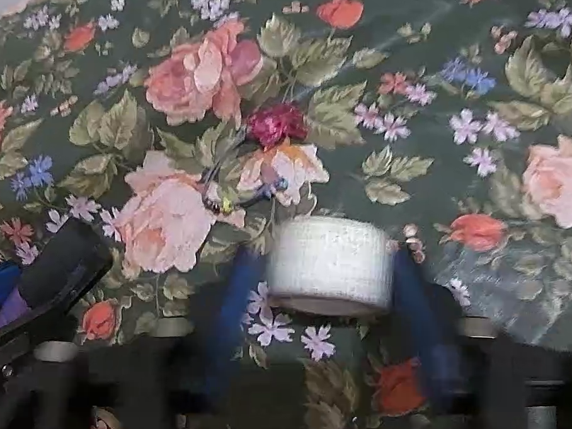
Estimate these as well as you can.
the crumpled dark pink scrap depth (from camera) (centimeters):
17
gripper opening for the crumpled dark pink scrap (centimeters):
3
